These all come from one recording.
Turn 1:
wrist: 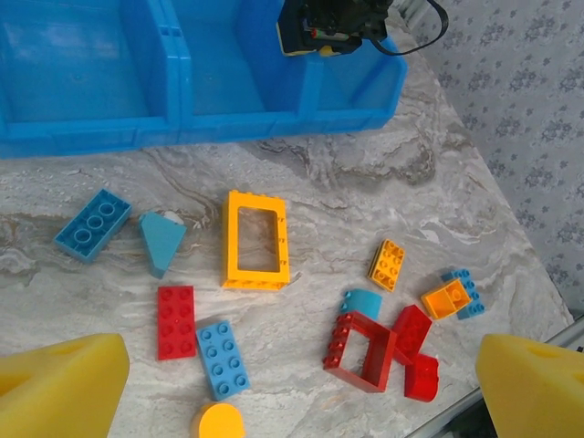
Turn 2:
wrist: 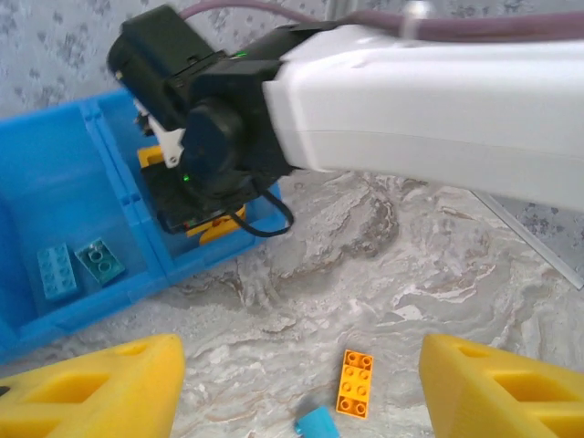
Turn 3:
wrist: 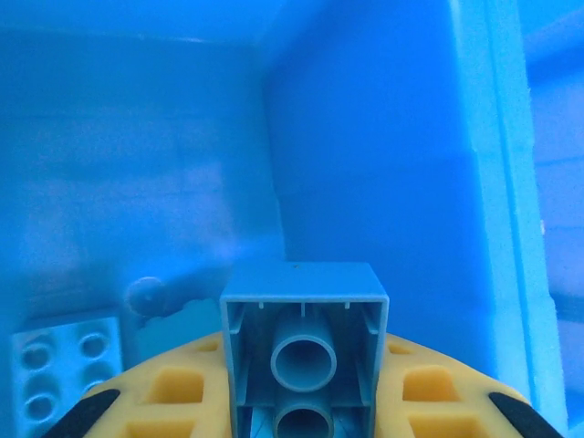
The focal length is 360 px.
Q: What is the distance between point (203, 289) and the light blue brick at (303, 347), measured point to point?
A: The direct distance between point (203, 289) and the light blue brick at (303, 347) works out to 9.3 cm.
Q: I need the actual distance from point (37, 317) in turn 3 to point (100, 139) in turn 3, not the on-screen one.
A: The Euclidean distance from point (37, 317) in turn 3 to point (100, 139) in turn 3 measures 7.1 cm.
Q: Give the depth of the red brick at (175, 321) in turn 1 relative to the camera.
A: The depth of the red brick at (175, 321) in turn 1 is 31.7 cm.
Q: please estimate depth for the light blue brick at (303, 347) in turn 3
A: From where the picture was taken, the light blue brick at (303, 347) in turn 3 is about 7.2 cm away.
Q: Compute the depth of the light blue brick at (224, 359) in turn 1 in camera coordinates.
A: The light blue brick at (224, 359) in turn 1 sits 31.9 cm from the camera.
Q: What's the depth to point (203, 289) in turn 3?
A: In camera coordinates, point (203, 289) in turn 3 has a depth of 15.5 cm.
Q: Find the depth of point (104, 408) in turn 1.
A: The distance between the lens and point (104, 408) in turn 1 is 8.4 cm.
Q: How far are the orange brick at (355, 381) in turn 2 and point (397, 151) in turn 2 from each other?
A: The actual distance between the orange brick at (355, 381) in turn 2 and point (397, 151) in turn 2 is close to 30.3 cm.
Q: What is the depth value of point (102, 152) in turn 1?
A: Point (102, 152) in turn 1 appears at a camera distance of 37.1 cm.
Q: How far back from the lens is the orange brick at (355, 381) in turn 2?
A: From where the picture was taken, the orange brick at (355, 381) in turn 2 is about 37.7 cm away.
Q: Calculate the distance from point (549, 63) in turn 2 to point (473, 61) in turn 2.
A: The direct distance between point (549, 63) in turn 2 and point (473, 61) in turn 2 works out to 2.2 cm.
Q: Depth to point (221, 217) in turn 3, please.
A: Along the camera's viewing axis, point (221, 217) in turn 3 is 16.0 cm out.
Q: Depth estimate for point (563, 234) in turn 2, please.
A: Point (563, 234) in turn 2 sits 55.2 cm from the camera.
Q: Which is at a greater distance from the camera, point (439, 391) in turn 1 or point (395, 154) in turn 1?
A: Of the two, point (439, 391) in turn 1 and point (395, 154) in turn 1, the farther is point (395, 154) in turn 1.
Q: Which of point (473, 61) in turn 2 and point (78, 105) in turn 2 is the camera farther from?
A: Of point (473, 61) in turn 2 and point (78, 105) in turn 2, the camera is farther from point (78, 105) in turn 2.
